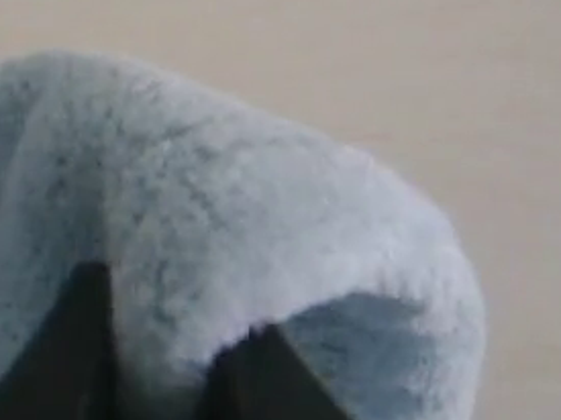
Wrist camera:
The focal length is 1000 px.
farther object (the spot at <280, 237> | the spot at <423, 3>) ... The spot at <423, 3>.
distance from camera to the spot at <92, 378> ... 9.2 cm.
the spot at <233, 247> depth value ... 9.8 cm.
extra depth of the spot at <511, 357> over the spot at <282, 282> ... 11.4 cm.
the spot at <282, 282>–the spot at <280, 237> distance ... 0.5 cm.
depth to the spot at <215, 86> ... 20.1 cm.
